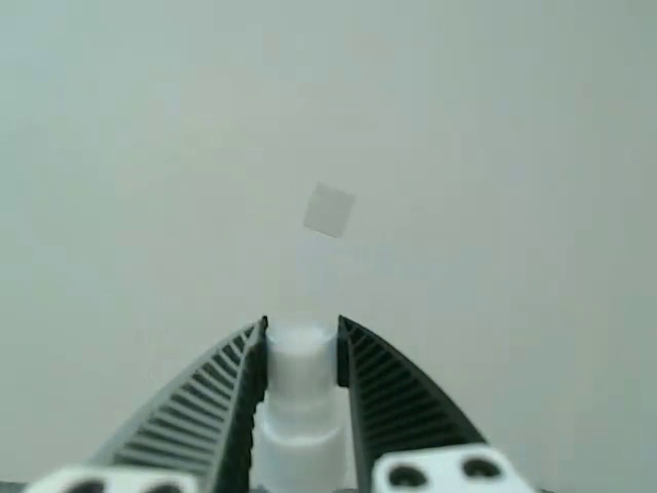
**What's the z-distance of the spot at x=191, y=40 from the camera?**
0.472 metres

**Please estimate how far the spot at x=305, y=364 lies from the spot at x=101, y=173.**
0.435 metres

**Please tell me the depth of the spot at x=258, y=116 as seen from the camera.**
0.490 metres

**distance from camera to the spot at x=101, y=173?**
0.477 metres

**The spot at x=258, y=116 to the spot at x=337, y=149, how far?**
0.090 metres

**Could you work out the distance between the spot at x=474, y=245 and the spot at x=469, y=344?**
0.116 metres

